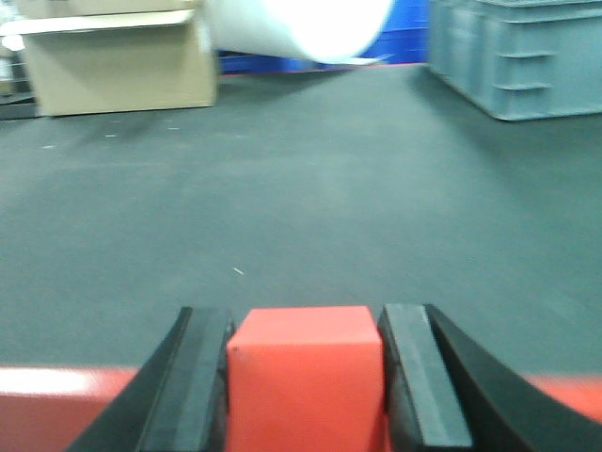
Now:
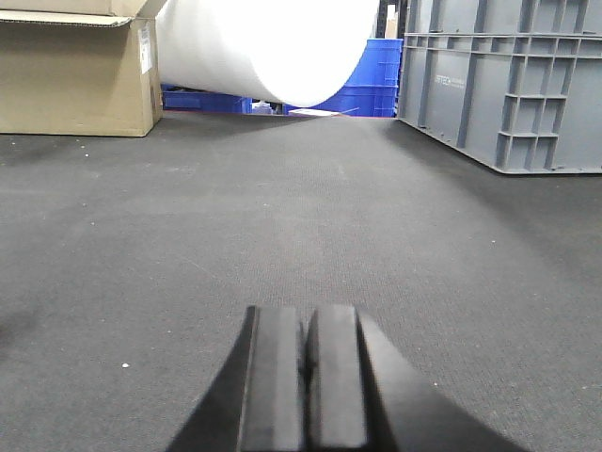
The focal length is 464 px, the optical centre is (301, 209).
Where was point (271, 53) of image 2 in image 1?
[308, 22]
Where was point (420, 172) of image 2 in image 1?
[434, 124]
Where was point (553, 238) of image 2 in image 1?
[523, 176]
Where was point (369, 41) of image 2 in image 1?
out of view
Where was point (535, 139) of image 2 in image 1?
[528, 91]
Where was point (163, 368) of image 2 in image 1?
[258, 272]
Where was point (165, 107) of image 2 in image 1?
[222, 72]
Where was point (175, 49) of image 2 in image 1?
[226, 24]
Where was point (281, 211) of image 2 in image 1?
[322, 167]
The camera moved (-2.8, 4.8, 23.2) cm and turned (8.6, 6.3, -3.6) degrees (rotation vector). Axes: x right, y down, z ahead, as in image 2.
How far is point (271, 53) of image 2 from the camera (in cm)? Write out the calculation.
In image 1: (308, 22)
Lens distortion: small
With the camera's turn undone = (308, 22) rotated by (-8.6, -6.3, 3.6) degrees = (267, 98)
Shift in y = 98 - 53 = 45 px
Pixels from centre = 98 - 209 = -111 px
Depth = (focal length · move down - pixels from centre · move ahead) / shift = (464 · 4.8 - (-111) · 23.2) / 45 = (2227.2 - (-2575.2)) / 45 = 4802.4 / 45 = 106.7 cm
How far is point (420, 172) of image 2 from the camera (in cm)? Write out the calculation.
In image 1: (434, 124)
Lens distortion: small
With the camera's turn undone = (434, 124) rotated by (-8.6, -6.3, 3.6) degrees = (381, 202)
Shift in x = 381 - 420 = -39 px
Pixels from centre = 381 - 301 = 80 px
Depth = (focal length · move right - pixels from centre · move ahead) / shift = (464 · (-2.8) - 80 · 23.2) / (-39) = (-1299.2 - 1856) / (-39) = -3155.2 / (-39) = 80.9 cm
